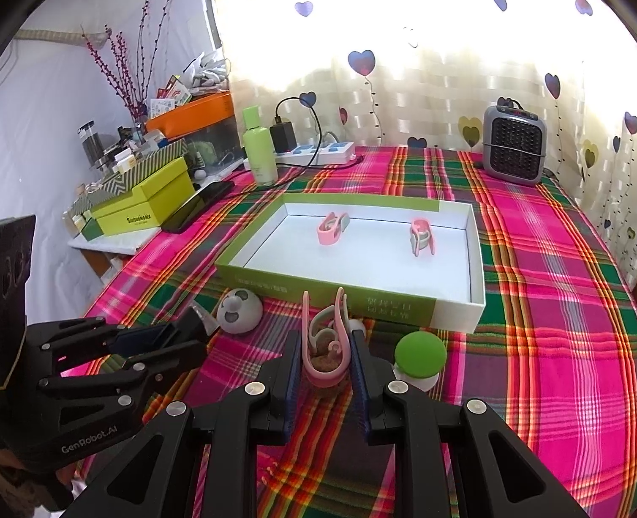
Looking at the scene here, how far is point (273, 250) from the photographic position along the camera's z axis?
30.2 centimetres

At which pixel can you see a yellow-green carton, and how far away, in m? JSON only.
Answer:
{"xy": [143, 207], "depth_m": 0.431}

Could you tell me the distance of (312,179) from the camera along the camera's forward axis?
0.450 m

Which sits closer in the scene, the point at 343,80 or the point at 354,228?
the point at 354,228

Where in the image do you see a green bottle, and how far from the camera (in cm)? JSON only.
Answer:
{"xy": [259, 148], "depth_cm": 43.0}

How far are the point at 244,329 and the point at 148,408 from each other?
0.120 m

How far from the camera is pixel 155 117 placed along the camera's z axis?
54.3 cm

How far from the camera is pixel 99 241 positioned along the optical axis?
20.67 inches

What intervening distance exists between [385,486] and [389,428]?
0.097 meters

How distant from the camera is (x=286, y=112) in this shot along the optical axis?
0.617 meters

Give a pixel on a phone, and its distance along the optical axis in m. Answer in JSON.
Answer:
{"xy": [198, 207], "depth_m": 0.436}

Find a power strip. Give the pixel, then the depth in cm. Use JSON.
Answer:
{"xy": [320, 152], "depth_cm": 50.0}

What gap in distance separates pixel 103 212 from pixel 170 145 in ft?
0.766

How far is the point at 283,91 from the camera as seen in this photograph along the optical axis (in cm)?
57.6

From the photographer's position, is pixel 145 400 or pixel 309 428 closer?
pixel 145 400

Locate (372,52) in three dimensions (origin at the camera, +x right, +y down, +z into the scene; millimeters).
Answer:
(113, -444, 417)

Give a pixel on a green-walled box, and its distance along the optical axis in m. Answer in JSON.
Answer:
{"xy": [477, 260], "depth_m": 0.195}

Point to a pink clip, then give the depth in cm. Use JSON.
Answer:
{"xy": [326, 379], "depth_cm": 10.0}

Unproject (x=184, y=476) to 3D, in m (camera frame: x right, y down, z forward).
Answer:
(-0.035, 0.056, 0.043)

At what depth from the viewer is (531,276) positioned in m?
0.194

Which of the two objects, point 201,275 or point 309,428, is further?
point 201,275

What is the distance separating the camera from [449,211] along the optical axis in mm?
262

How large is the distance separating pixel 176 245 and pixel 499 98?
0.694 m
